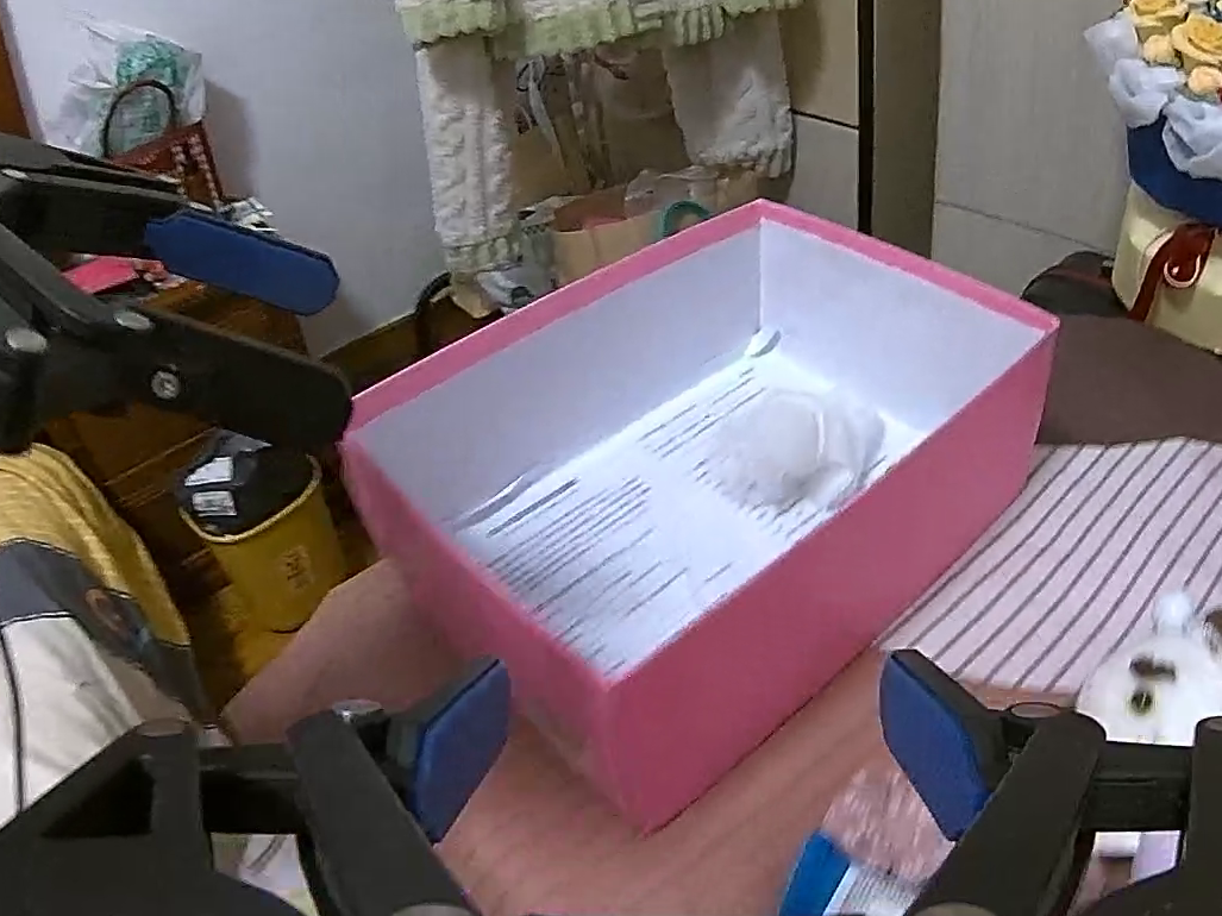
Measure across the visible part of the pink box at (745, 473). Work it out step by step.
True span ≈ 23.0 cm
Edges: (576, 282), (884, 629)
Span in the image = sqrt((884 - 576)^2 + (629 - 282)^2) = 464 px
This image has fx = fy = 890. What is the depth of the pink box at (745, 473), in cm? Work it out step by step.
Depth = focal length * true span / span in the image = 890 * 23.0 / 464 = 44.1 cm
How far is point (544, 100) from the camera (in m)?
1.552
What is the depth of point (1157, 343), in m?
0.590
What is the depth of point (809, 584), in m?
0.318
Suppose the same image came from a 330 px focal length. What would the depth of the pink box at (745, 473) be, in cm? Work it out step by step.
Depth = focal length * true span / span in the image = 330 * 23.0 / 464 = 16.4 cm
